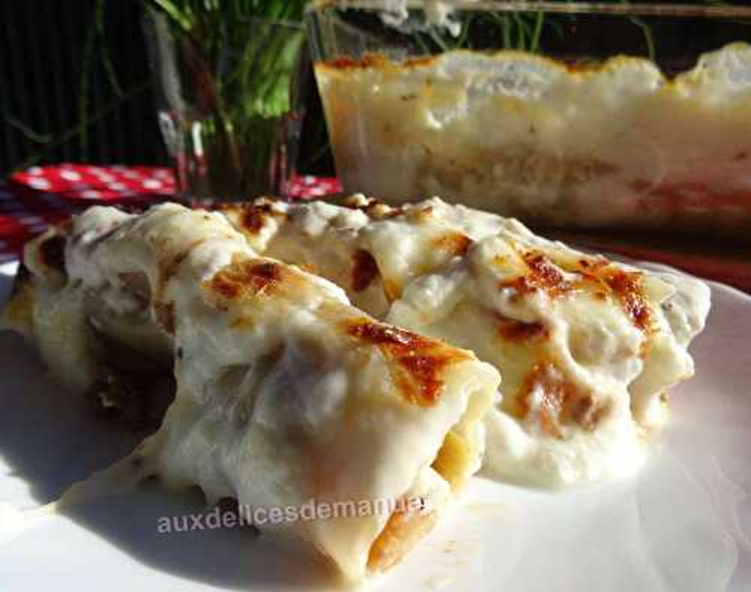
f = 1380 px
**Question:** What's the minimum gripper opening that fits around the baked cannelloni roll seen at (508, 319)?
**Answer:** 3.9 cm

**Question:** Let me know the depth of the baked cannelloni roll seen at (508, 319).
**Answer:** 23.2 cm

